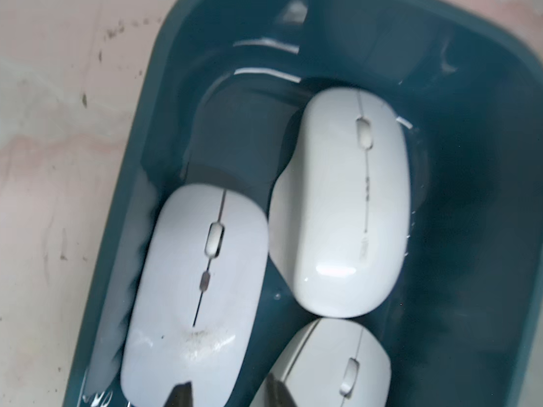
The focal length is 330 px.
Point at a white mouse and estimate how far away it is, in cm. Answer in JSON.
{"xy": [341, 202], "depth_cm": 15.3}
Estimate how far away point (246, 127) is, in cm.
17.6
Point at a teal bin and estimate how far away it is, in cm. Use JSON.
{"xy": [286, 25], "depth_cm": 14.4}
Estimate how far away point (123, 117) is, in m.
0.172
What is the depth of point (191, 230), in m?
0.158
